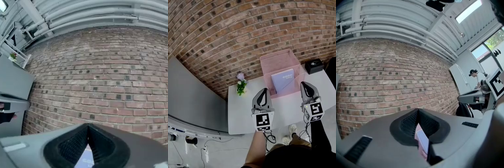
Q1. The point at <99, 76> is further than the point at <112, 95> by how much in m?
A1. 0.103 m

Q2. The point at <90, 40> is further than the point at <64, 97> by how much in m?
A2. 0.246 m

Q3. The point at <63, 46> is further than the point at <27, 81> by how much in m?
A3. 0.295 m

Q4. Find the depth of the point at <89, 53>. Report lengths in m.
A4. 0.795 m

